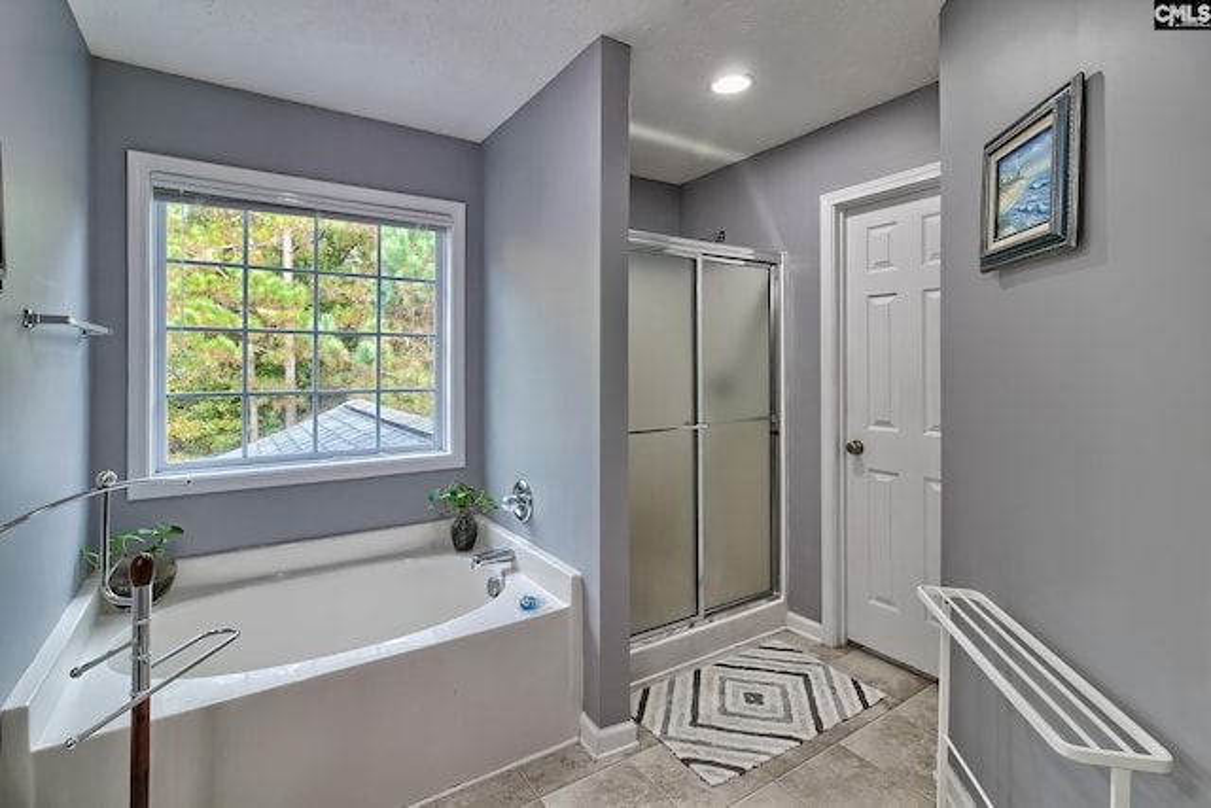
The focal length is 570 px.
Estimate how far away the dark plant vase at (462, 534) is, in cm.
261.1
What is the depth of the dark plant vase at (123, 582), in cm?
203.0
